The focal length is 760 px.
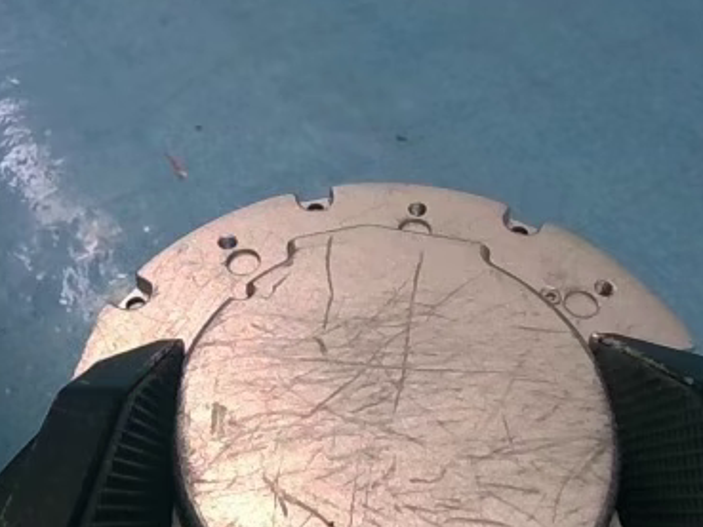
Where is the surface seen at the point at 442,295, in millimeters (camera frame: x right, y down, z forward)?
(13, 5, 106)

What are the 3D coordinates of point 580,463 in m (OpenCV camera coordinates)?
(0.027, 0.023, 0.090)

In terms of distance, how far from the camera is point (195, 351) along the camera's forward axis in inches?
4.01

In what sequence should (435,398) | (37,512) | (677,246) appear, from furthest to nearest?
(677,246), (435,398), (37,512)

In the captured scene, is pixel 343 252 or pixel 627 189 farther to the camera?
pixel 627 189

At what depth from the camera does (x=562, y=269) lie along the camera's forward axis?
0.117 meters

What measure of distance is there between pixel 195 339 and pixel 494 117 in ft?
0.480

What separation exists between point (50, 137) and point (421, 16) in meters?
0.127

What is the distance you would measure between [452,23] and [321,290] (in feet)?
0.566

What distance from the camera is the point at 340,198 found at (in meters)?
0.126

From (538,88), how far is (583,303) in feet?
0.445

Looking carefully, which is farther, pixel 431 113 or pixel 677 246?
pixel 431 113

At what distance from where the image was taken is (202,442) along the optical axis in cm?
9.1

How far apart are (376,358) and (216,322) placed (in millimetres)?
23

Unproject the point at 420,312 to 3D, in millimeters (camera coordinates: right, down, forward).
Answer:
(9, 7, 104)

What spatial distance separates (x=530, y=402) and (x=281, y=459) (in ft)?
0.104

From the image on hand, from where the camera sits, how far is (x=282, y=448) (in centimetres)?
9.0

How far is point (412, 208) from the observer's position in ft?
0.413

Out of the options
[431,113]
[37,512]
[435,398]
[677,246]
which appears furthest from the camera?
[431,113]

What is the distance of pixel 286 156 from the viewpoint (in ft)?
0.705

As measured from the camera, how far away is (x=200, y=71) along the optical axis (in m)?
0.240

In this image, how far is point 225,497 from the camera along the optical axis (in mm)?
86

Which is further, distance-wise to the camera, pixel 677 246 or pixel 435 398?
pixel 677 246
